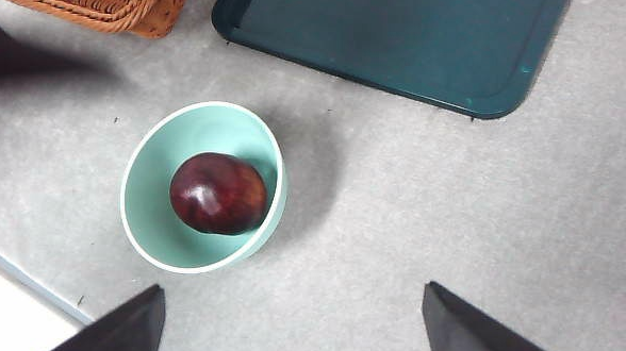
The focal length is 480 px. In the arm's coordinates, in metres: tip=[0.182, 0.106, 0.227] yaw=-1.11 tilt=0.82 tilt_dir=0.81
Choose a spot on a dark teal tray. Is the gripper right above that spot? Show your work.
Dark teal tray: pixel (402, 10)
Where the gripper would land: (407, 347)
Gap right in the picture: about 0.020 m
Gap up in the picture: about 0.247 m
Picture right, in the arm's axes = (cos(yaw), sin(yaw)) = (cos(-1.11), sin(-1.11)) = (0.445, -0.896)
Picture up, in the arm's axes = (-sin(yaw), cos(yaw)) = (0.896, 0.445)
Move = gap right * picture right + gap up * picture up = 0.020 * (0.445, -0.896) + 0.247 * (0.896, 0.445) = (0.230, 0.092) m
New position = tip + move = (0.182, 0.106) + (0.230, 0.092) = (0.412, 0.198) m
Length of the move = sqrt(0.230^2 + 0.092^2) = 0.248 m
Lined up (within 0.02 m)? 0.248 >= 0.02, so no
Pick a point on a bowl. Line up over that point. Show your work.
Bowl: pixel (152, 218)
Where the gripper would land: (407, 347)
Gap right in the picture: about -0.168 m
Gap up in the picture: about 0.088 m
Picture right, in the arm's axes = (cos(yaw), sin(yaw)) = (cos(-1.11), sin(-1.11)) = (0.445, -0.896)
Picture up, in the arm's axes = (-sin(yaw), cos(yaw)) = (0.896, 0.445)
Move = gap right * picture right + gap up * picture up = -0.168 * (0.445, -0.896) + 0.088 * (0.896, 0.445) = (0.004, 0.190) m
New position = tip + move = (0.182, 0.106) + (0.004, 0.190) = (0.186, 0.296) m
Length of the move = sqrt(0.004^2 + 0.190^2) = 0.190 m
Lined up already (within 0.02 m)? 0.190 >= 0.02, so no
